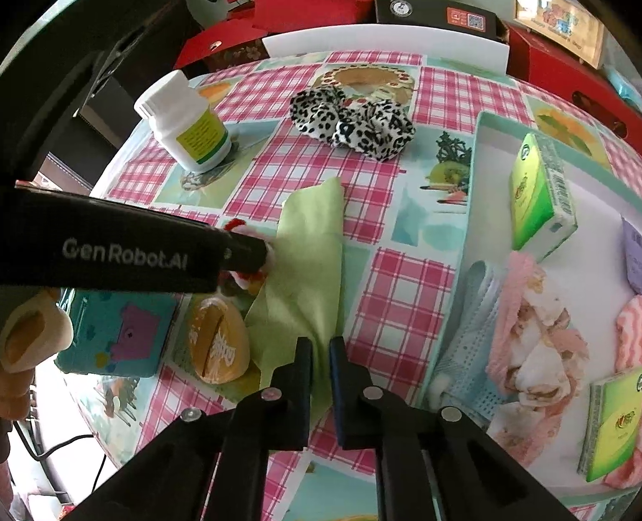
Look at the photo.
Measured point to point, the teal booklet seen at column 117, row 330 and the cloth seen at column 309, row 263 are 124 mm apart.
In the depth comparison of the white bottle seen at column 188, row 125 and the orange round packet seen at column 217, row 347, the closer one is the orange round packet.
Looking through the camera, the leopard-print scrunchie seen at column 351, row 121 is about 159 mm away.
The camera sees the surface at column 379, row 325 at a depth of 126 mm.
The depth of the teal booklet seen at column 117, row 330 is 112 mm.
